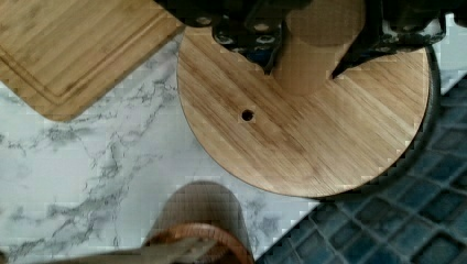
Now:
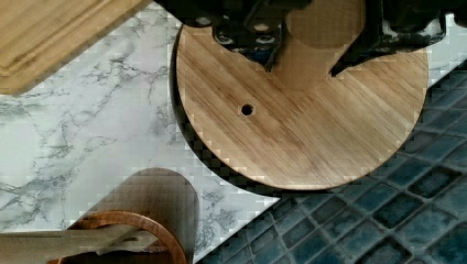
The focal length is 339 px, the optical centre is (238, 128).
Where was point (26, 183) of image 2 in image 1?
[80, 204]
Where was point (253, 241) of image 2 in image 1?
[299, 246]
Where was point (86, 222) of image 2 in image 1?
[162, 236]
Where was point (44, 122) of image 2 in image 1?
[94, 145]
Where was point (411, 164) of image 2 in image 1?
[449, 162]
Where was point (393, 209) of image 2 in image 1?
[439, 205]
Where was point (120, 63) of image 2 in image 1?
[162, 84]
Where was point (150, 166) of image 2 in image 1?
[194, 180]
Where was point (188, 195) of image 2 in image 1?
[233, 205]
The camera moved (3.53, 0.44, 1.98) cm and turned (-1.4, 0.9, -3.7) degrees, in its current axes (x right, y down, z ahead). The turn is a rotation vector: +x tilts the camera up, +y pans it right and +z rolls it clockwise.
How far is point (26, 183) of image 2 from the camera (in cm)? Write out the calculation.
In image 1: (80, 204)
Lens distortion: small
Without the rotation = (80, 204) rotated by (1.4, -0.9, 3.7) degrees = (70, 185)
Disparity in x = 70 − 26 = 44 px
Pixels from centre = 70 − 238 = -168 px
Depth = (focal length × move right − pixels from centre × move ahead) / disparity = (339 × 3.53 − (-168) × 1.98) / 44 = (1196.67 − (-332.64)) / 44 = 1529.31 / 44 = 34.8 cm
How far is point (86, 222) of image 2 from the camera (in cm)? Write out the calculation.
In image 1: (162, 236)
Lens distortion: small
Without the rotation = (162, 236) rotated by (1.4, -0.9, 3.7) degrees = (150, 222)
Disparity in x = 150 − 86 = 64 px
Pixels from centre = 150 − 238 = -88 px
Depth = (focal length × move right − pixels from centre × move ahead) / disparity = (339 × 3.53 − (-88) × 1.98) / 64 = (1196.67 − (-174.24)) / 64 = 1370.91 / 64 = 21.4 cm
